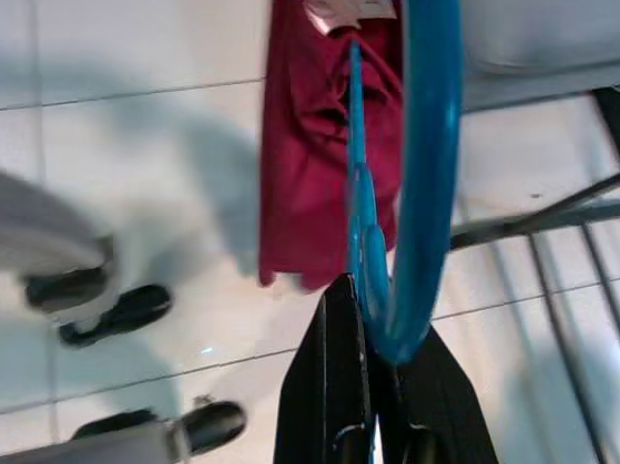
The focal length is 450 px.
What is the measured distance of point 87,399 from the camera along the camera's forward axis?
30.80 inches

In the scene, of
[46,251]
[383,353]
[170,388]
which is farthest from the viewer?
[170,388]

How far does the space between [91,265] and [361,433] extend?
473 mm

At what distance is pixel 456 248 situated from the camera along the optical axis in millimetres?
798

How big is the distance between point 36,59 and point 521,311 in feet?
3.731

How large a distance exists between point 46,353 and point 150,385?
18.7cm

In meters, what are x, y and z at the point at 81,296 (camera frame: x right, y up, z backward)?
(-0.246, -0.069, -0.491)

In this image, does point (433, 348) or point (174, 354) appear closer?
point (433, 348)

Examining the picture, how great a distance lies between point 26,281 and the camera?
463mm

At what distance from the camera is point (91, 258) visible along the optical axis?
18.42 inches

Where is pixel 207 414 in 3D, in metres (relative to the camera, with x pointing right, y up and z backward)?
(-0.173, -0.310, -0.769)

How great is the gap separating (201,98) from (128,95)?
152 mm

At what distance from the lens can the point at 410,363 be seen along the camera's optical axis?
7.3cm

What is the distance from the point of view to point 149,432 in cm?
44.1

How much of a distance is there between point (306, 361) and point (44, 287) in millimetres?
474

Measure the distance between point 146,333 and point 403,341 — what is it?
0.838 m

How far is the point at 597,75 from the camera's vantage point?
0.836m

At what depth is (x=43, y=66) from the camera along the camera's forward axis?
954mm

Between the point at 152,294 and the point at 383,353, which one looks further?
the point at 152,294

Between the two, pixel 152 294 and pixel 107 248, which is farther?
pixel 152 294

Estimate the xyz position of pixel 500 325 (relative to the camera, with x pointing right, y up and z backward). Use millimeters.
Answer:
(382, -186, -888)

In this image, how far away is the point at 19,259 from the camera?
388 millimetres

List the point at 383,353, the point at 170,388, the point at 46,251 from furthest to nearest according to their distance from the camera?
the point at 170,388
the point at 46,251
the point at 383,353
